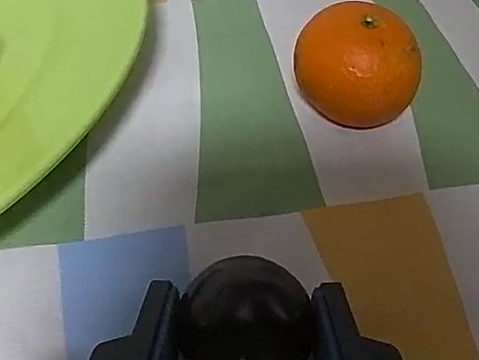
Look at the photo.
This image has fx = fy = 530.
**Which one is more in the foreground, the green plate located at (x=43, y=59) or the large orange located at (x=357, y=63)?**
The large orange.

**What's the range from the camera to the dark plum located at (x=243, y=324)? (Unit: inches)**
4.0 in.

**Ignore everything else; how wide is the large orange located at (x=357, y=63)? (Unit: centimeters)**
4.0 cm.

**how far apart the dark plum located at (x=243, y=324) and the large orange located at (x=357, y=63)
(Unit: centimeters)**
8.5 cm.

